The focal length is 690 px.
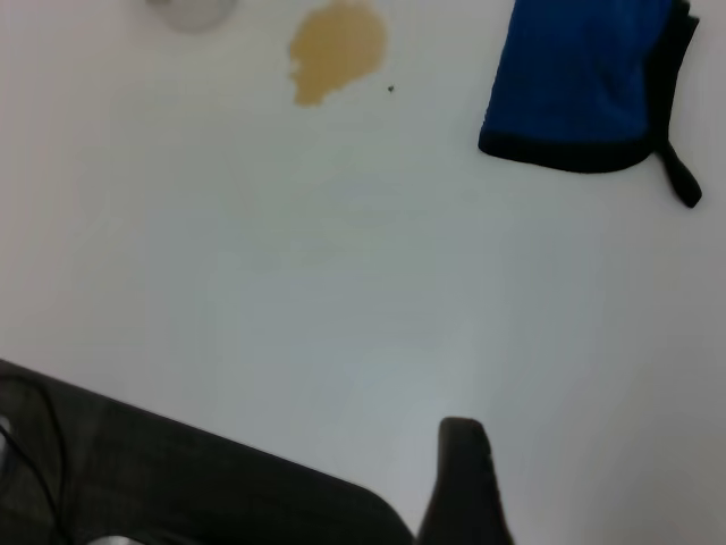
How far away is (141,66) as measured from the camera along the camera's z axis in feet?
1.580

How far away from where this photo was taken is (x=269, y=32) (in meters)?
0.472

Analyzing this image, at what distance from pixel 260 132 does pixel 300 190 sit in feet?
0.165

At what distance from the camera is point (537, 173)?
41.8cm

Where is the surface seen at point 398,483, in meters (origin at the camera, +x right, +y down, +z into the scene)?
(0.024, 0.115, 0.390)

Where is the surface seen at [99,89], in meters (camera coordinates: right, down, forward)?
(-0.178, -0.131, 0.482)

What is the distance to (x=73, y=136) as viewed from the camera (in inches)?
18.75

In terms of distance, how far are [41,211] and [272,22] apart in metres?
0.202

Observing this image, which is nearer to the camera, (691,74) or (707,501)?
(707,501)

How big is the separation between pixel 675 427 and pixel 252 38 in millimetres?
358

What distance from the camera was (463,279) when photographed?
0.410 meters

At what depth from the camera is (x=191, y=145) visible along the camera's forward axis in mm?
461

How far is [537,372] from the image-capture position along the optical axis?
0.391 metres

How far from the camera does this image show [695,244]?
393 mm

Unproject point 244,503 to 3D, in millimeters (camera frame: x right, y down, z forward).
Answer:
(-64, 129, 397)

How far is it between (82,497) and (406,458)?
190 millimetres

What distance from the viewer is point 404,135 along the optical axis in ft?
1.437

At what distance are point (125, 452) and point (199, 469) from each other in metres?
0.047

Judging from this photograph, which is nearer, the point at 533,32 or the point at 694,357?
the point at 694,357

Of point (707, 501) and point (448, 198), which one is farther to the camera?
point (448, 198)

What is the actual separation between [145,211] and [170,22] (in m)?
0.140
